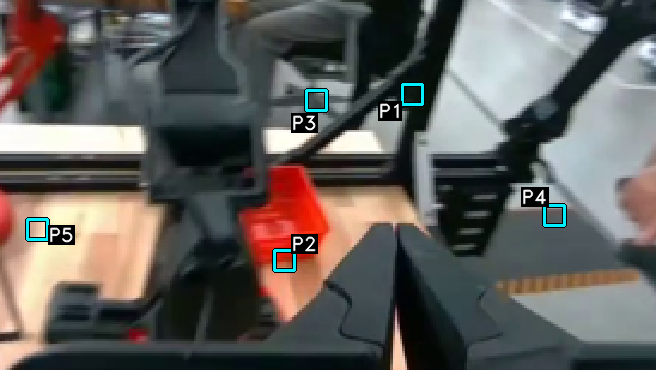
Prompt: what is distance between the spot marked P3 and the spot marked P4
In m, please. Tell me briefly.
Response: That's roughly 1.322 metres.

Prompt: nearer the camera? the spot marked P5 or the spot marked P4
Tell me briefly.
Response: Pretty sure it's the spot marked P5.

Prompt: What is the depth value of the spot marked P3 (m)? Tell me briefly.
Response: It's roughly 2.353 metres from the lens.

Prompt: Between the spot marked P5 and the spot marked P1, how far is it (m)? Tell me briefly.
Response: Roughly 0.561 metres in a straight line.

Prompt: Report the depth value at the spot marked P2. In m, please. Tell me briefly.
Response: Somewhere near 0.671 metres.

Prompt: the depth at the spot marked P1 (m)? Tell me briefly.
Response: It's 0.751 metres away.

